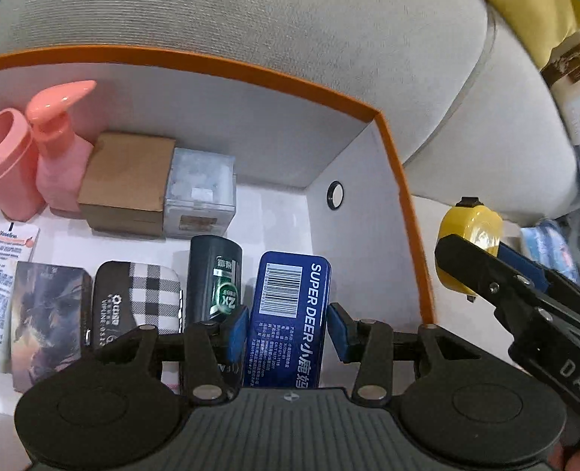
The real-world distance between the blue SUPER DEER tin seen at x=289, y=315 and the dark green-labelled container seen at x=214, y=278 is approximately 5.4 cm.
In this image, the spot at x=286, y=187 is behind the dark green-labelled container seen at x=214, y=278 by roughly 8.6 cm.
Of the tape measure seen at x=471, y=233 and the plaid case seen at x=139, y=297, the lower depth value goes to the tape measure.
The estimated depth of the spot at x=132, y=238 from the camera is 17.2 cm.
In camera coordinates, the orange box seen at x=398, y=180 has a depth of 14.8 cm.
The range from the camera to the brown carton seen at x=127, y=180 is 14.2 cm.
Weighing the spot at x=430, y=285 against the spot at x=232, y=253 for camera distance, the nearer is the spot at x=430, y=285.
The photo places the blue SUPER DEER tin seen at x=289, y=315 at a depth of 12.5 cm.
